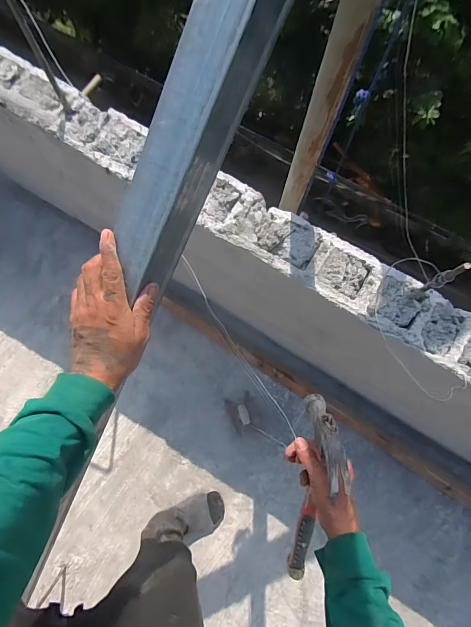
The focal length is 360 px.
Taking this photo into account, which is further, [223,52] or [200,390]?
[200,390]

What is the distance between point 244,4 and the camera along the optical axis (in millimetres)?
271

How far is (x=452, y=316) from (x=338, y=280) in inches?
8.48

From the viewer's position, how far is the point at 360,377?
3.775 feet

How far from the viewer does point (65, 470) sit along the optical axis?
320mm

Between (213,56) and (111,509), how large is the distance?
122.2 centimetres

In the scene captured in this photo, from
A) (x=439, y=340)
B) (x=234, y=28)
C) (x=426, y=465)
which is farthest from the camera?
(x=426, y=465)

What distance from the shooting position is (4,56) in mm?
782

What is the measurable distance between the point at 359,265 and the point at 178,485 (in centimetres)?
90.2

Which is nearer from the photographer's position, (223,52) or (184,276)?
(223,52)

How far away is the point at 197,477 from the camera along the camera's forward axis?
1.163 meters

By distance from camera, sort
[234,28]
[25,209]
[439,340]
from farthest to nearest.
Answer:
1. [25,209]
2. [439,340]
3. [234,28]

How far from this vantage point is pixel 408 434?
1158 millimetres

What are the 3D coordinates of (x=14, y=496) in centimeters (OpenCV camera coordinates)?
(-16.9, 14.0, 27.4)

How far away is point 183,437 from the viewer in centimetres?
118.7

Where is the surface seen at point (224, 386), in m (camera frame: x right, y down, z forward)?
(-0.037, 0.252, 1.223)

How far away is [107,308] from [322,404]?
311mm

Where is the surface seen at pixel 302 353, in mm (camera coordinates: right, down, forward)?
(219, 132, 1174)

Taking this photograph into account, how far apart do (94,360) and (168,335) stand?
85.3 centimetres

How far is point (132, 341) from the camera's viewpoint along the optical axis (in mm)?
371

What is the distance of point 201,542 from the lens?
1.096 metres

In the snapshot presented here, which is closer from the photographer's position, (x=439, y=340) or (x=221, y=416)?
(x=439, y=340)

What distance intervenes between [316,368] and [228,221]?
65.4cm
